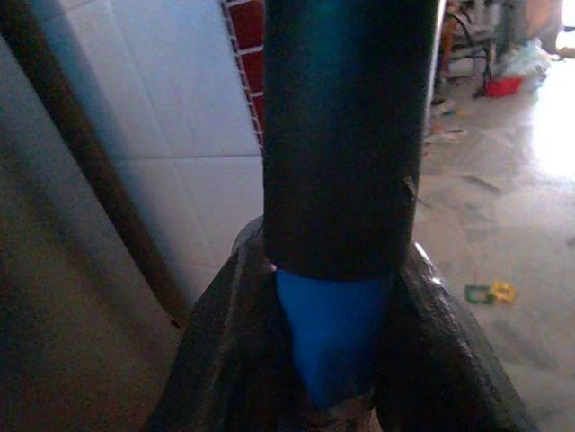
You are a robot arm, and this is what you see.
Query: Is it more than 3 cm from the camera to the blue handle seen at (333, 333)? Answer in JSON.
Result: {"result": true}
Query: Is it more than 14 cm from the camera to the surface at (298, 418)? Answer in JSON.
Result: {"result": false}
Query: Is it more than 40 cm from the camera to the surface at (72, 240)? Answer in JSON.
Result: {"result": true}
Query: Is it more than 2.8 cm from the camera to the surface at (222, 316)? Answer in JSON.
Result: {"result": true}
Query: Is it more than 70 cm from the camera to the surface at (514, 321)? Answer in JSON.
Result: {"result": true}
